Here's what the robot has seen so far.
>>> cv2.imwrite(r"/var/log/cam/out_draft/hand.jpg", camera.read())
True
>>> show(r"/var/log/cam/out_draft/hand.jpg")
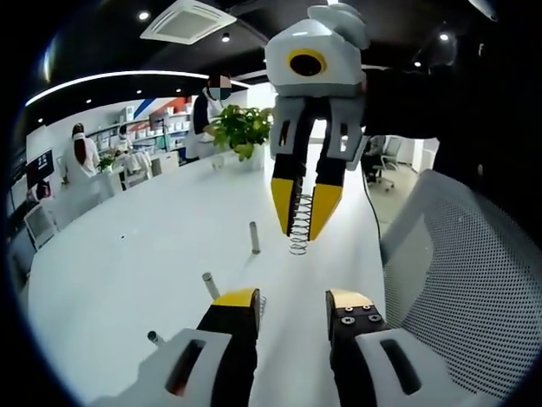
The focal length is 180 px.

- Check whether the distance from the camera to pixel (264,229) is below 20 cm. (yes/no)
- No
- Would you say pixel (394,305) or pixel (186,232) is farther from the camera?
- Pixel (186,232)
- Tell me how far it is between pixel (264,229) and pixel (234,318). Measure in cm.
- 30.4 cm
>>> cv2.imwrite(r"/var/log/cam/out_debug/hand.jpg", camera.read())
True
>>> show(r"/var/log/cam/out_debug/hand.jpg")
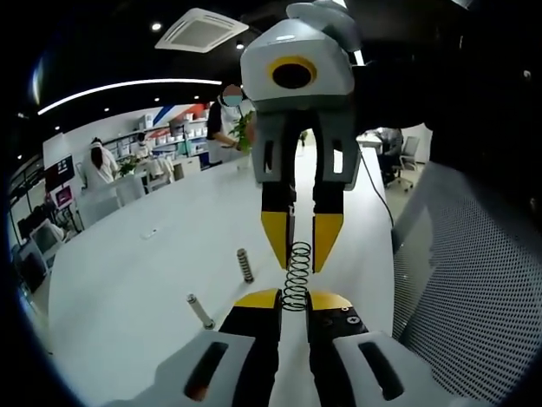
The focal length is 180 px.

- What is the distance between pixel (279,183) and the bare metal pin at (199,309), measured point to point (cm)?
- 16.5 cm
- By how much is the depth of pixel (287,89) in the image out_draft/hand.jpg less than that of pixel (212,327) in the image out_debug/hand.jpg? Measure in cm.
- 3.1 cm
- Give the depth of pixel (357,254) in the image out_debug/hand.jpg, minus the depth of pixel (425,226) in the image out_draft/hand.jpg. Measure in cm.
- 8.8 cm
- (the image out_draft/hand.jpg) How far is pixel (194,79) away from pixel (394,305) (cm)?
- 529.0 cm
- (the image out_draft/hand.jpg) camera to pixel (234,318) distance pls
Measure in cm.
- 7.4 cm
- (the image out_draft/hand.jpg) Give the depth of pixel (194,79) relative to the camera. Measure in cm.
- 364.4 cm
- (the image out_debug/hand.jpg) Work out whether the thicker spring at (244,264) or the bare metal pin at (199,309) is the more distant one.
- The thicker spring
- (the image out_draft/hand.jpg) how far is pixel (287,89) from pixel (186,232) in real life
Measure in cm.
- 35.0 cm
